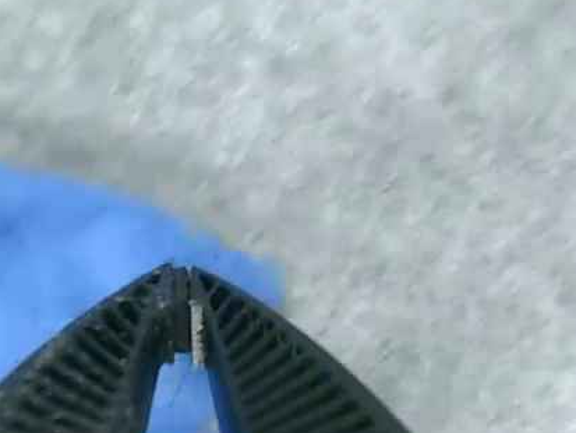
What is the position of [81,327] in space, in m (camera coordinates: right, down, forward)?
(-0.035, 0.019, 0.107)

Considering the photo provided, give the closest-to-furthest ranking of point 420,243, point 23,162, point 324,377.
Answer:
point 324,377
point 23,162
point 420,243

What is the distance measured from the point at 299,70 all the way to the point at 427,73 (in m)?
0.037

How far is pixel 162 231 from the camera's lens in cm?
16.2

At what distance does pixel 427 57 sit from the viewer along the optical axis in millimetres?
175

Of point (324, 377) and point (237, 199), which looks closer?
point (324, 377)

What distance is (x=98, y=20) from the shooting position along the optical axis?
147 mm

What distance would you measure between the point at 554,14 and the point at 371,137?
0.208 ft

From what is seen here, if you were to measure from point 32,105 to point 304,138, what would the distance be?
6.9cm

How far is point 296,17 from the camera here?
16.2 cm

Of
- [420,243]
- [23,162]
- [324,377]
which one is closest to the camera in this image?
[324,377]

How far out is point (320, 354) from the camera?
10.7cm

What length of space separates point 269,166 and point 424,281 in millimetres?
59

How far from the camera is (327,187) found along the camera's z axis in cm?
17.4

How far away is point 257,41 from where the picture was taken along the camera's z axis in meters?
0.160

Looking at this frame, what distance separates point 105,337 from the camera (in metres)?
0.107

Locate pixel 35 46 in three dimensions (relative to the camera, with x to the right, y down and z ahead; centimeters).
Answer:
(-5.9, -4.0, 14.4)

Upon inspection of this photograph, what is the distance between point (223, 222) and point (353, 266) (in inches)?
1.57

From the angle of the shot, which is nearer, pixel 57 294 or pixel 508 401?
pixel 57 294

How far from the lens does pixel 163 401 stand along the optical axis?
0.171 meters

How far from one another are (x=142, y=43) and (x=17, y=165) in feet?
0.139

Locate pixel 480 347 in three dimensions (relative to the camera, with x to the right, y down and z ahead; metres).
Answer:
(0.058, 0.040, 0.201)

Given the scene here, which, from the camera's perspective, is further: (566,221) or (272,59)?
(566,221)
